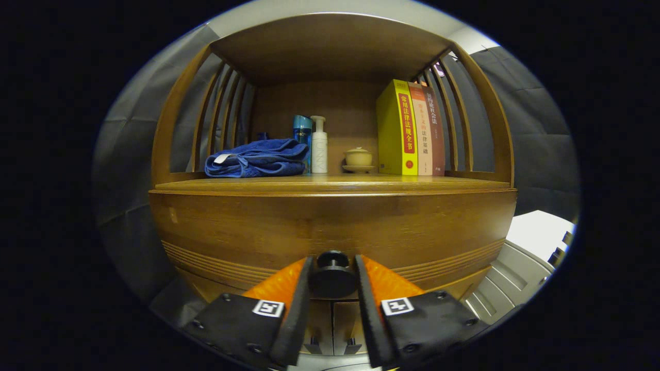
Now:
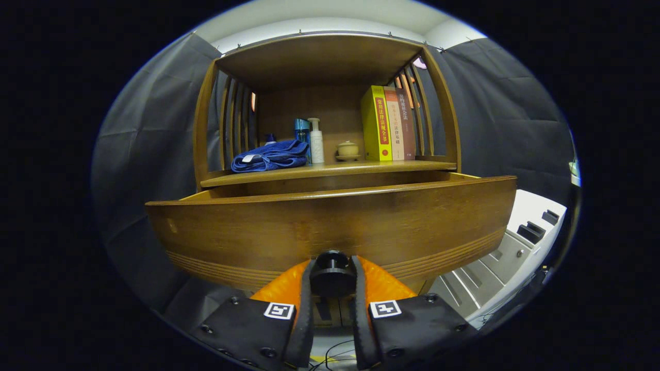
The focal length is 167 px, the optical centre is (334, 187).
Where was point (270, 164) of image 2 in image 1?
[248, 168]
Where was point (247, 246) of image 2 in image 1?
moved
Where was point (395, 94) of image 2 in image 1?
[422, 92]
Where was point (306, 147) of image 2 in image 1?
[303, 150]
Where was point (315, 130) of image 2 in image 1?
[319, 131]
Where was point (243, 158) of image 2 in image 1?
[216, 159]
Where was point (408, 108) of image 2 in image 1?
[437, 111]
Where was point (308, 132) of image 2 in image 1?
[310, 133]
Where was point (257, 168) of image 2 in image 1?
[231, 173]
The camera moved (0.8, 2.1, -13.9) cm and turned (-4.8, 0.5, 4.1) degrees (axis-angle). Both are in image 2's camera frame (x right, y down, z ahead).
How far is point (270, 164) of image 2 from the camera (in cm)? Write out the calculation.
In image 1: (248, 168)
Lens distortion: too large to triangulate
Estimated depth ≈ 39.1 cm
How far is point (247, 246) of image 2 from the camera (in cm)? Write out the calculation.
In image 1: it moved, so can't triangulate
Estimated depth ≈ 14.3 cm
